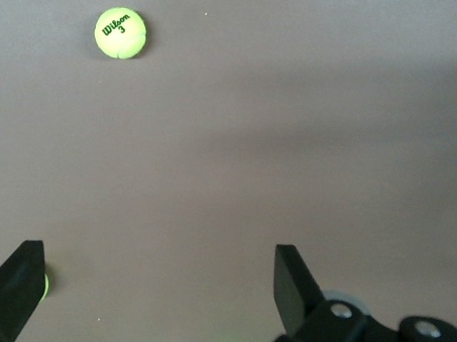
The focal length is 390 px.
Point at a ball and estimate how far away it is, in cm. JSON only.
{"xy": [122, 34], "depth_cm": 50.6}
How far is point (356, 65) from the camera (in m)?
0.583
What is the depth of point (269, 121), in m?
0.597
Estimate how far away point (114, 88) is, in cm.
58.2
